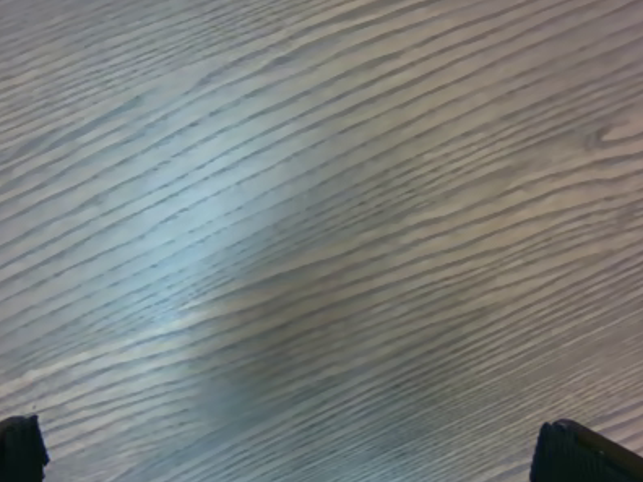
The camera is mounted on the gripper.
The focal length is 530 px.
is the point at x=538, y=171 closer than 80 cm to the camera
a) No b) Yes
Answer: b
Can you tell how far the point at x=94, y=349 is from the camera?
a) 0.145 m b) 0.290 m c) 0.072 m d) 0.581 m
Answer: b
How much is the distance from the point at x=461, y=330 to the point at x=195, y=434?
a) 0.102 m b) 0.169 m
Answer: b
